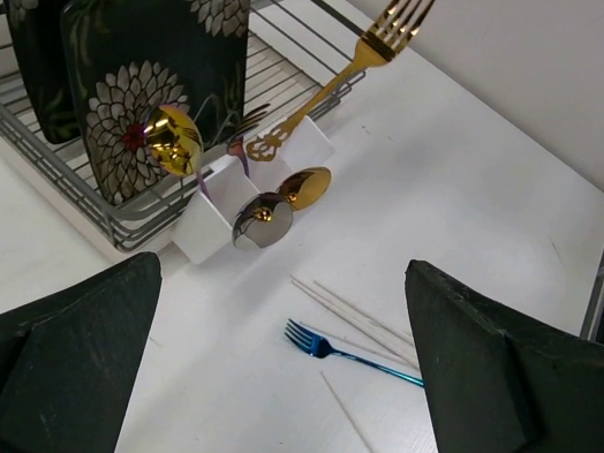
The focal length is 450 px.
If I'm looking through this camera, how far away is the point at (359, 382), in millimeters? around 466 mm
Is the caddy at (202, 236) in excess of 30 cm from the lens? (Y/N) Y
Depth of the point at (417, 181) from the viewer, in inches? around 26.3 in
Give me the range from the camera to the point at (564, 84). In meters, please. around 0.766 m
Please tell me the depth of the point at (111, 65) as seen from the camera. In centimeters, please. around 35.3 cm
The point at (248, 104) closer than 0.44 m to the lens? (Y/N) N
